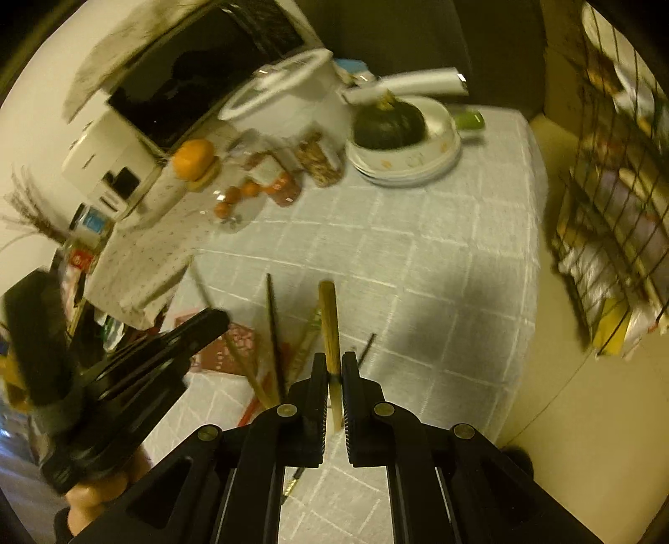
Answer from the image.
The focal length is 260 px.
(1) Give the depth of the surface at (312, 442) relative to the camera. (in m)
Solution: The camera is 0.068 m from the surface at (312, 442).
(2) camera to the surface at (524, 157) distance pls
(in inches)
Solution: Maybe 10.5 in.
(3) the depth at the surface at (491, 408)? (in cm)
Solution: Somewhere near 20.0 cm.
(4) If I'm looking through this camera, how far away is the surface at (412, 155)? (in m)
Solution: I'd say 0.275 m.
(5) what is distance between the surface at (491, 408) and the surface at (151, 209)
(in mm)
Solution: About 830 mm, straight-line.
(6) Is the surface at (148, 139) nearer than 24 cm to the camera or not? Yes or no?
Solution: no
